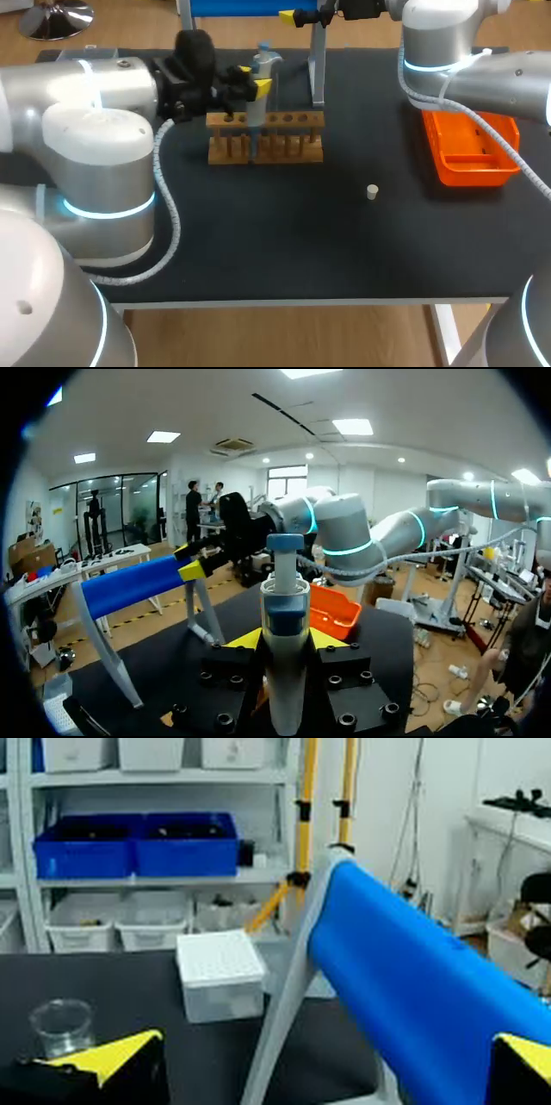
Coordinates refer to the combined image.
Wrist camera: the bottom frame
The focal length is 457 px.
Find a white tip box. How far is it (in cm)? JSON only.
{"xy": [219, 974], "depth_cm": 53.9}
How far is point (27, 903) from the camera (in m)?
1.62
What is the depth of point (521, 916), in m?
2.19
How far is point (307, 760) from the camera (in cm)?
169.6
